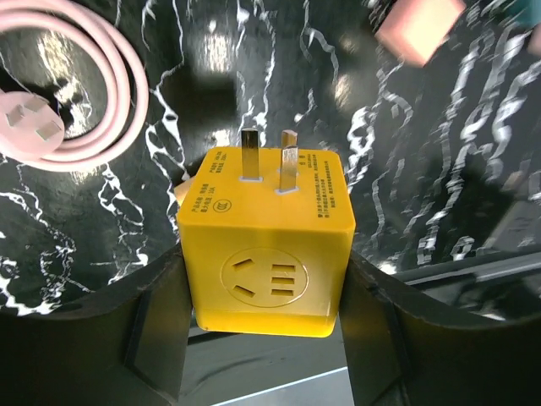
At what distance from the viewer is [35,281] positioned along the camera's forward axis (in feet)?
0.852

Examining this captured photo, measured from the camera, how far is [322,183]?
127 millimetres

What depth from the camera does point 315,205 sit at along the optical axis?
11.5 cm

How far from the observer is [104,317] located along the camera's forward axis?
0.204ft

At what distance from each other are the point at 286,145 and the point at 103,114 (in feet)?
0.512

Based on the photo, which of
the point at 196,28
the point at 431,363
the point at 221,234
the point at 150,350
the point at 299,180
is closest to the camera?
the point at 431,363

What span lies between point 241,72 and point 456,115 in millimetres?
213

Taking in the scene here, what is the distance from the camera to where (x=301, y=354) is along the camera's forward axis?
421 mm

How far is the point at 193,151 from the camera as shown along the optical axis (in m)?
0.248

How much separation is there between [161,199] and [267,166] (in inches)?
5.95

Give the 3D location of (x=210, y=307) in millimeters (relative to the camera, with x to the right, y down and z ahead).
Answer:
(-23, 38, 125)

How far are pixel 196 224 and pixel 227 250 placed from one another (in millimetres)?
14

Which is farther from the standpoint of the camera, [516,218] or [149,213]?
[516,218]

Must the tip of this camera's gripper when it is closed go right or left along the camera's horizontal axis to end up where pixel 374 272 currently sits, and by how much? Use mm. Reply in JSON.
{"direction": "right", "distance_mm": 34}

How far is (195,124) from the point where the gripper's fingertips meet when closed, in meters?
0.130

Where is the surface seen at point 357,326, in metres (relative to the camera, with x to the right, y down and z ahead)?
(0.028, 0.040, 0.109)

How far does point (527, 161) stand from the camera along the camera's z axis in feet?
1.240

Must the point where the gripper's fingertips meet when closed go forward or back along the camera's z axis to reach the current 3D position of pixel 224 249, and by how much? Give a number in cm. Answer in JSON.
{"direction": "back", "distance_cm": 4.0}

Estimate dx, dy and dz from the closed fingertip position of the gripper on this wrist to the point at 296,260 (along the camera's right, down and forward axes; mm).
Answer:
(10, -1, -39)

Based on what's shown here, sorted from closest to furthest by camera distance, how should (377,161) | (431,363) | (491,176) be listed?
1. (431,363)
2. (377,161)
3. (491,176)

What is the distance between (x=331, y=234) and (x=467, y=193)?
0.333 meters

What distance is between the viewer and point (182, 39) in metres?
0.209

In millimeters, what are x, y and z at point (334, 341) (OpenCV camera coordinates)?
(82, 177, 430)

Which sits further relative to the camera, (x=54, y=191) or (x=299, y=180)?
(x=54, y=191)

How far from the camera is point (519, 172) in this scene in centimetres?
38.3

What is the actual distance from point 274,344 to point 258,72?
0.307 meters

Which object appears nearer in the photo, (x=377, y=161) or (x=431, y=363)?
(x=431, y=363)
